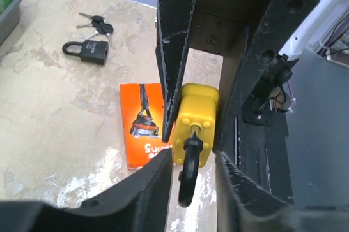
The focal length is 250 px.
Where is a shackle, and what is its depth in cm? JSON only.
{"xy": [188, 169], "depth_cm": 12.6}
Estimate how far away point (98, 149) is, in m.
0.430
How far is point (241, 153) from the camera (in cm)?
51.0
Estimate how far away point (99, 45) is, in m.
0.531
